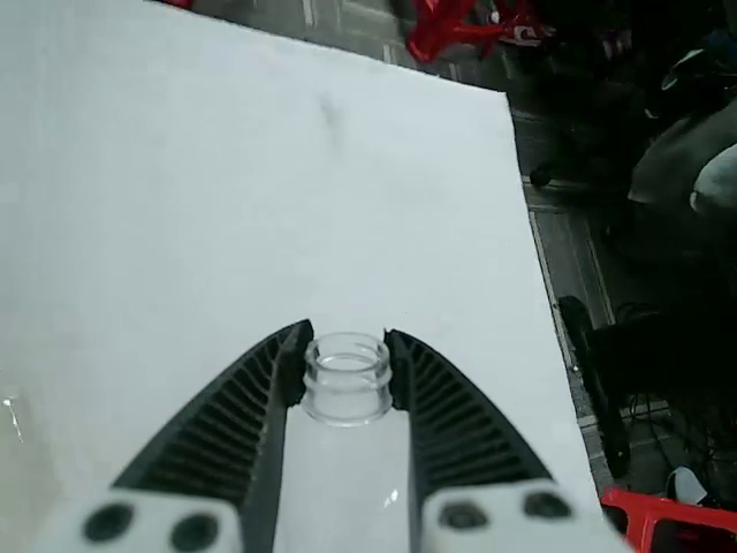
Input: depth of point <336, 37>
Tell me briefly.
Output: About 55.6 inches.
Input: How far does point <91, 322> lie from the point of view of this shot? Tell me briefly.
Output: I'd say 11.3 inches.
Input: Determine whether point <45, 186> is located at a distance greater than 20 inches from the camera. (Y/N)
Output: N
Input: How much distance lies between point <349, 469> and point <91, 322>, point to point? Tell me briefly.
Output: Approximately 6.9 inches.
Input: distance from camera to point <349, 469>? Tell me briefly.
Output: Approximately 13.0 inches.
Input: What's the range from the camera to point <274, 174>? Tell me briefly.
Output: The camera is 14.5 inches from point <274, 174>.
